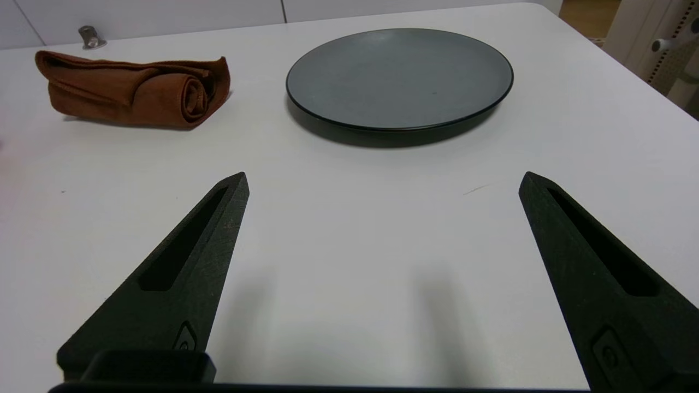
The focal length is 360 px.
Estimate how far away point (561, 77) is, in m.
0.391
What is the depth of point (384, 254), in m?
0.230
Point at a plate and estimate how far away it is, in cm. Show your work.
Location: (400, 77)
Endpoints: (286, 79), (513, 79)
Apparent span = 513 − 286 = 227 px
Physical span ≈ 22.8 cm
Depth = focal length × physical span ÷ apparent span = 360 × 22.8 ÷ 227 = 36.2 cm
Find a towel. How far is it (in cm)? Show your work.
Location: (134, 89)
Endpoints: (130, 125), (132, 62)
Apparent span = √((132 − 130)² + (125 − 62)²) = 63 px
Physical span ≈ 6.3 cm
Depth = focal length × physical span ÷ apparent span = 360 × 6.3 ÷ 63 = 36.0 cm
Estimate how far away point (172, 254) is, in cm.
8.9
